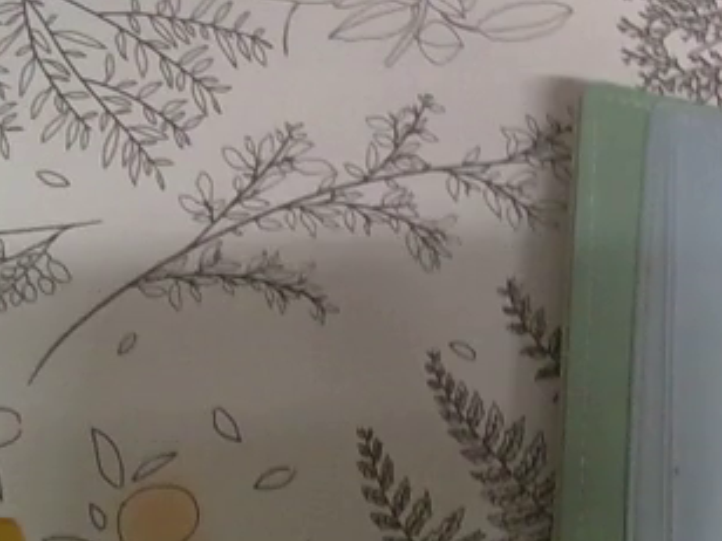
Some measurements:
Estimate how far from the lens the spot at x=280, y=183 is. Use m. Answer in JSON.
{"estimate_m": 0.17}
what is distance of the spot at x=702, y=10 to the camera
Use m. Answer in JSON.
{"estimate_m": 0.19}
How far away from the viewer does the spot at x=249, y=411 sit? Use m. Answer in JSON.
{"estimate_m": 0.16}
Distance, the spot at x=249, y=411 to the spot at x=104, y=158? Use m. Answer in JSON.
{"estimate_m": 0.05}
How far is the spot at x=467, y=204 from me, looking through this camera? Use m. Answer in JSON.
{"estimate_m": 0.17}
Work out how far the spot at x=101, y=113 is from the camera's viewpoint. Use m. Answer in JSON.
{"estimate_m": 0.17}
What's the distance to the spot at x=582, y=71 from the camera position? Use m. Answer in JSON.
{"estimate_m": 0.18}
